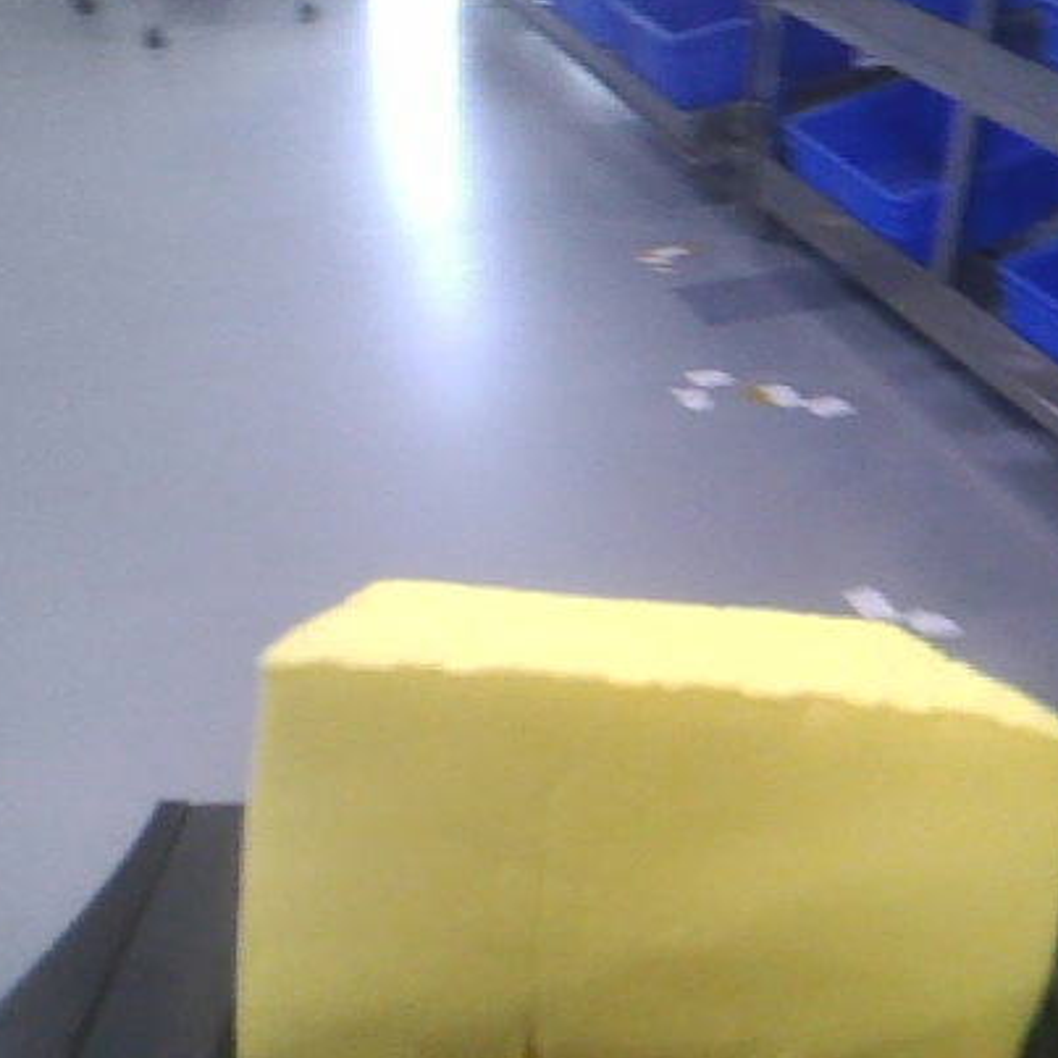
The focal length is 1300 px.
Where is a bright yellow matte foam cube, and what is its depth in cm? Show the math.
Position in the image: (644, 901)
Opposite edges: (246, 888), (1056, 931)
Apparent size = sqrt((1056 - 246)^2 + (931 - 888)^2) = 811 px
True size: about 5.2 cm
Distance = focal length * true size / apparent size = 1300 * 5.2 / 811 = 8.3 cm
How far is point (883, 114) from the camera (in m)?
2.48
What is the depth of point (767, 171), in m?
2.60
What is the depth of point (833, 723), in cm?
8.1
